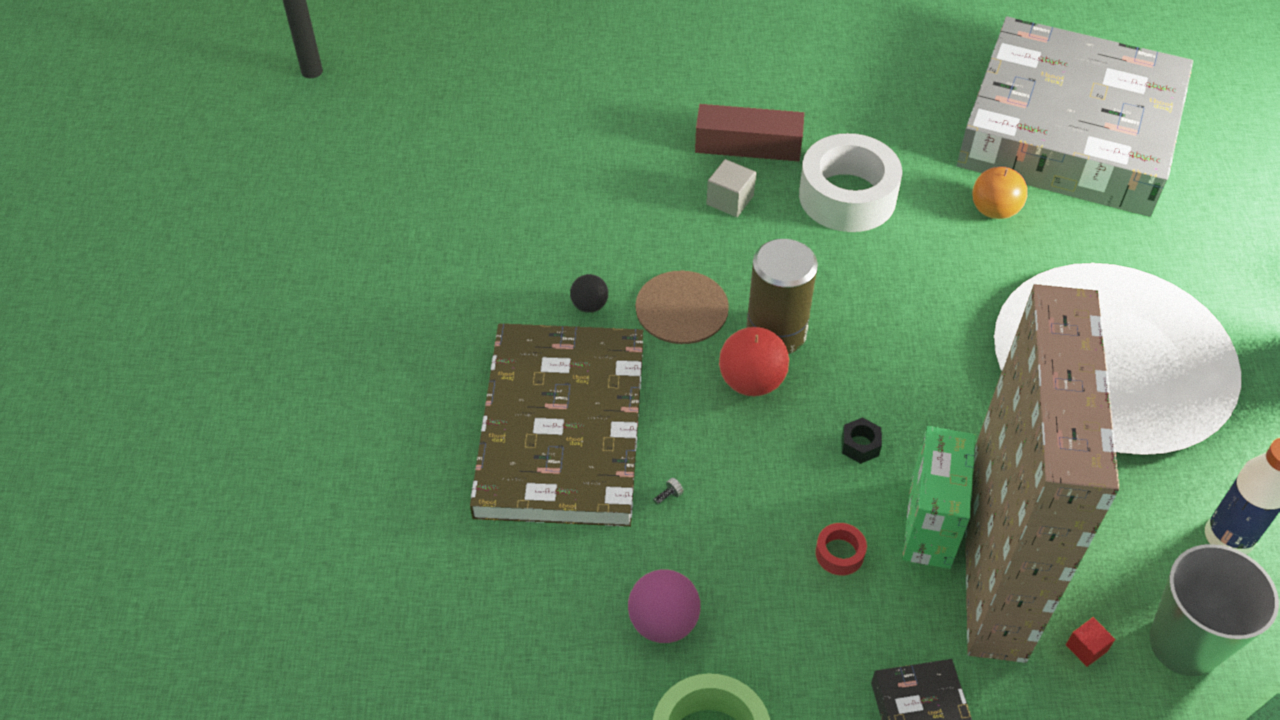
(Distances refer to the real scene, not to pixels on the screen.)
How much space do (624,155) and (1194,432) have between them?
723mm

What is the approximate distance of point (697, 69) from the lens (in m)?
1.729

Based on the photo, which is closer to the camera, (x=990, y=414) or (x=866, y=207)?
(x=990, y=414)

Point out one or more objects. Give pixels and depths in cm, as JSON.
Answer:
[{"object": "book", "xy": [560, 426], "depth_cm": 135.3}, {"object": "ball", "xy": [664, 606], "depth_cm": 118.8}]

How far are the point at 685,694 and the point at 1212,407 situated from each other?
64.7 cm

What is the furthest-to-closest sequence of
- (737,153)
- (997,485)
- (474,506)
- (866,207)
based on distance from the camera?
(737,153), (866,207), (474,506), (997,485)

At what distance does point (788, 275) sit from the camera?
135.0 centimetres

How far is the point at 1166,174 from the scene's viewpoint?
4.989ft

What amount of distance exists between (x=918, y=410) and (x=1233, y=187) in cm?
53.3

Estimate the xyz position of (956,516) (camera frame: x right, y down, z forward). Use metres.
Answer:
(0.288, 0.142, 1.209)

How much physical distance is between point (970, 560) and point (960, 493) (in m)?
0.081

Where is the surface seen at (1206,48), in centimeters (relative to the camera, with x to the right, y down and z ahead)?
(74.7, -41.1, 175.4)

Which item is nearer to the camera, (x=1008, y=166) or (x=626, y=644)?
(x=626, y=644)

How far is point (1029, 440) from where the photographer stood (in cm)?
106.0

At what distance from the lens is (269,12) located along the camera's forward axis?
5.906 ft

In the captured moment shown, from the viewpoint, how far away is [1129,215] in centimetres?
156.9

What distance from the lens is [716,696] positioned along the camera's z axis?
1.170m

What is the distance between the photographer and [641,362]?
1.434 metres
